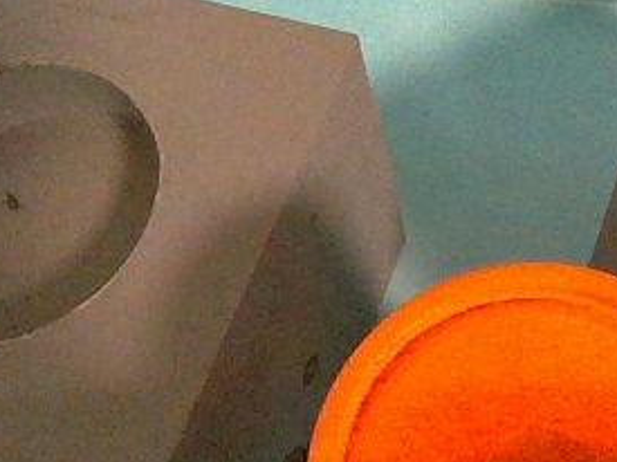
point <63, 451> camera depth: 13 centimeters
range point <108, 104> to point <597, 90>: 14 centimeters
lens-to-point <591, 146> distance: 23 centimeters
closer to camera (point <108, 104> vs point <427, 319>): point <427, 319>
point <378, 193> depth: 19 centimeters
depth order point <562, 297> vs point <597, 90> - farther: point <597, 90>
